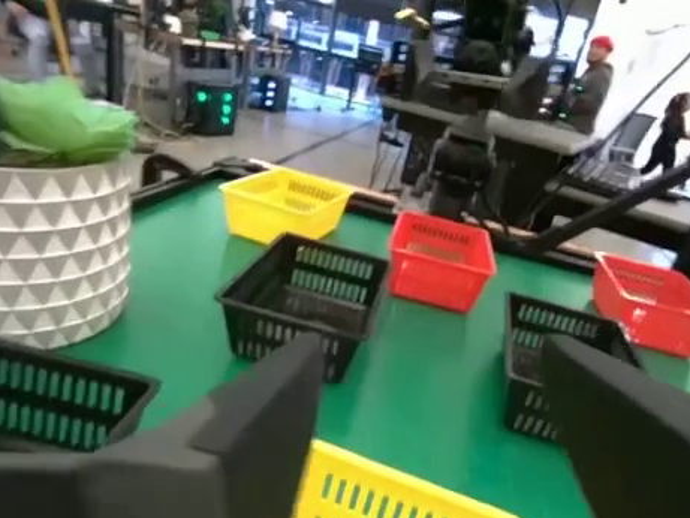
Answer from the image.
Q1. how much further does the gripper need to advance to be level with the red basket near (x=449, y=277)
(A) 127cm (B) 69cm (C) 20cm (D) 37cm
A1. (D)

Q2. Can you tell me the distance from the gripper's fingers to the black basket near (x=307, y=289)?
(A) 38cm (B) 22cm
A2. (A)

Q3. Lateral offset, tool tip to the red basket near (x=449, y=277)?
(A) 5cm to the right (B) 5cm to the left
A3. (A)

